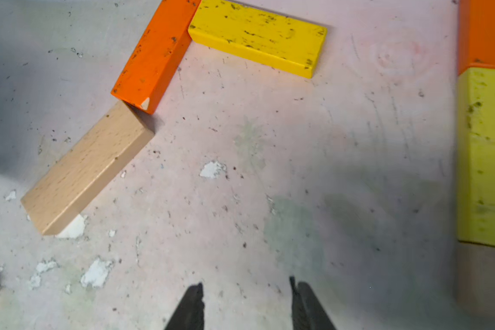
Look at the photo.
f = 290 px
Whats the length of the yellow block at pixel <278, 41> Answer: It comes to about 89 mm.
